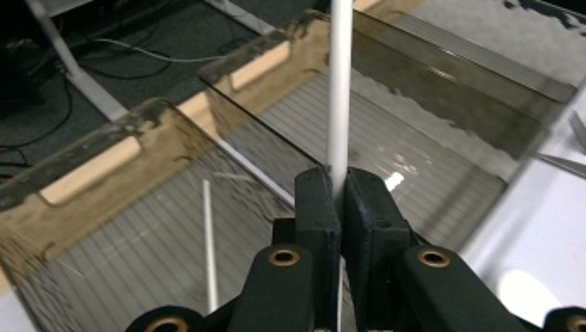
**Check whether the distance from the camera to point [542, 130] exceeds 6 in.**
Yes.

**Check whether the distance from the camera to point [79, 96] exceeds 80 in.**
No.

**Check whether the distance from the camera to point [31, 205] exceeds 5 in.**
Yes.

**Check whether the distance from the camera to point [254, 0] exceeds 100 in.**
No.

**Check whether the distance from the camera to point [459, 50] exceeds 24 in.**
No.

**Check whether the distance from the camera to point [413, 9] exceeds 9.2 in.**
Yes.

